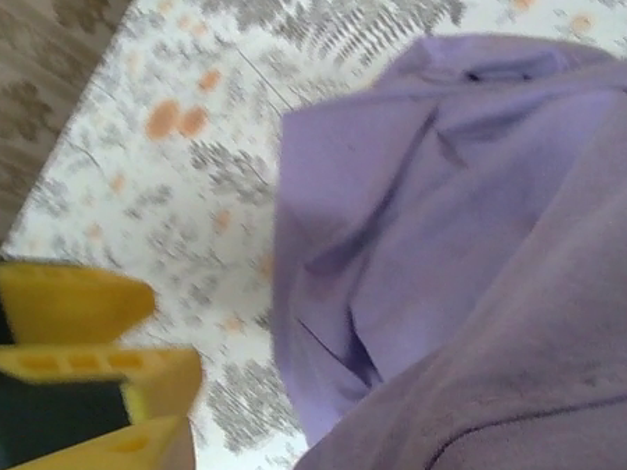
The fabric near (509, 209), left of the hand or right of it?
Right
